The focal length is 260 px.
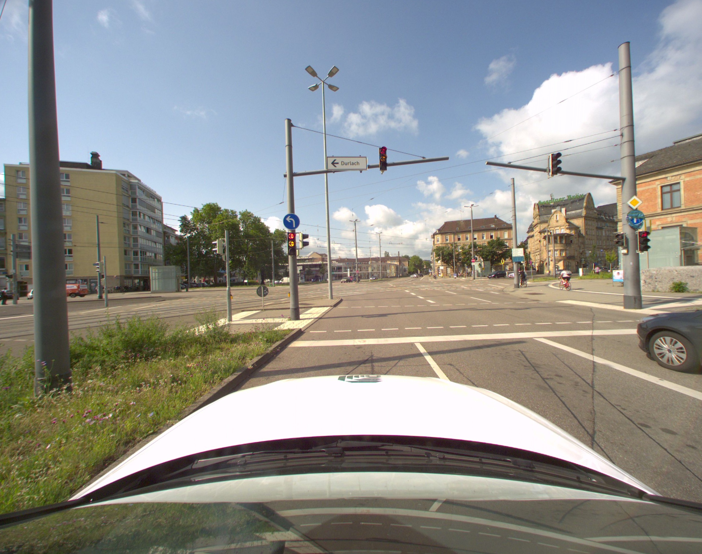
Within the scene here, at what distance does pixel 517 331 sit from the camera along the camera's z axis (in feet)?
23.1

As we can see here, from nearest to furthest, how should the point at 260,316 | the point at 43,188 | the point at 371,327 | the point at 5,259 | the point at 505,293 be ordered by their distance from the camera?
the point at 43,188 < the point at 371,327 < the point at 260,316 < the point at 505,293 < the point at 5,259

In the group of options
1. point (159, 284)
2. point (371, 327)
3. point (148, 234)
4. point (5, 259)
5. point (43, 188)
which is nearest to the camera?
point (43, 188)

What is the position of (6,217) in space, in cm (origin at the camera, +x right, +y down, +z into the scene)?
(-6036, -991, 4536)

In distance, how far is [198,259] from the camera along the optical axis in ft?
213

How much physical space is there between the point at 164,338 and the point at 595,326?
426 inches

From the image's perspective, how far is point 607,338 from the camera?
6.12m

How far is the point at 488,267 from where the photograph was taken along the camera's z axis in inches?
2805

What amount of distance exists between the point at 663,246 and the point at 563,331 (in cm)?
2294

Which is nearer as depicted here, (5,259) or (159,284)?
(159,284)

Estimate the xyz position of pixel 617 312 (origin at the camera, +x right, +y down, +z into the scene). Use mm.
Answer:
(10146, 1418, 10192)

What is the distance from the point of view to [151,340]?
571 cm

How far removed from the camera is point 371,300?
16692mm

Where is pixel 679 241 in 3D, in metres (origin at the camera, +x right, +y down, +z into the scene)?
(24.02, -2.47, 19.52)

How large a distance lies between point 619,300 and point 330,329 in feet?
49.0

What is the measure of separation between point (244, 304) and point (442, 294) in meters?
14.3

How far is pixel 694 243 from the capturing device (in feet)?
66.7

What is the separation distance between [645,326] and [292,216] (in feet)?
30.7

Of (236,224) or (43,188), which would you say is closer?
(43,188)

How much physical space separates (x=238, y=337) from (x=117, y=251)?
60625 mm

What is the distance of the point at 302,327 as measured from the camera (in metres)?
7.79

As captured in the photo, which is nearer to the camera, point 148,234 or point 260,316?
point 260,316

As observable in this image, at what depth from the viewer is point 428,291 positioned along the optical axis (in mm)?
23597
